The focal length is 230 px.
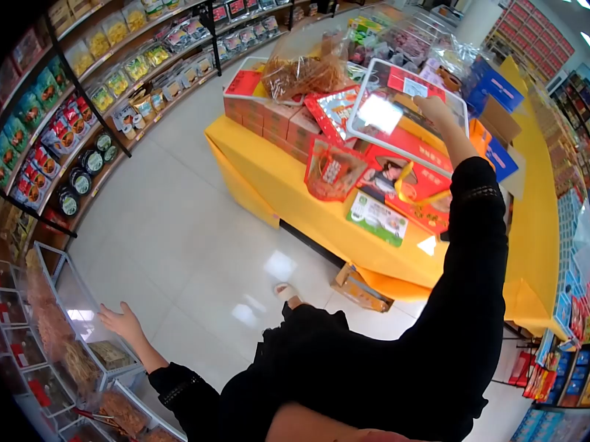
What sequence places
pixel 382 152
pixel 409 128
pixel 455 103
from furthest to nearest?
pixel 455 103 → pixel 382 152 → pixel 409 128

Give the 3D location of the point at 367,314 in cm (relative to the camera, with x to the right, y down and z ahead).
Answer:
(37.2, 49.1, 107.3)

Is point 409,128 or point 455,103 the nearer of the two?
point 409,128

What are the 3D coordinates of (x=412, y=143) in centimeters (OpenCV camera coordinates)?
(31.2, -20.9, 52.9)

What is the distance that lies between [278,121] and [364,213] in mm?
420

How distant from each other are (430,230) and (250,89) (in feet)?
2.67

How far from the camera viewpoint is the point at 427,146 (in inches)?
20.60

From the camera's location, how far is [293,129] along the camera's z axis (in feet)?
2.28

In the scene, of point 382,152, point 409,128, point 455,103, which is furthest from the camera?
point 455,103

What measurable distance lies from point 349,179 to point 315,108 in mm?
241

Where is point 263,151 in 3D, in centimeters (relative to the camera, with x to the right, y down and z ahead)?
(-12.1, -26.1, 82.2)

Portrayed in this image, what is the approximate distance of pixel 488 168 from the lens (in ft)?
0.85

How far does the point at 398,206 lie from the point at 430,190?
0.15 meters

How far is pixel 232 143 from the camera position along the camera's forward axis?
0.83 meters

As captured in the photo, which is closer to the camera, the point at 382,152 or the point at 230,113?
the point at 382,152

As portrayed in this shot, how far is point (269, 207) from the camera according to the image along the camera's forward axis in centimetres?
116.3

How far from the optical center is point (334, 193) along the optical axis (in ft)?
2.35

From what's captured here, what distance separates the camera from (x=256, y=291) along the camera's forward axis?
1.31 metres

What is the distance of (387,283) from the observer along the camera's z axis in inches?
40.72

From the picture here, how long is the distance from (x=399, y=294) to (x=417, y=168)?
2.371 feet

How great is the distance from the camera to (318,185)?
0.71m

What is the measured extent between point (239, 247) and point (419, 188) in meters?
1.12

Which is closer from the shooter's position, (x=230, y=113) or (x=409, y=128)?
(x=409, y=128)
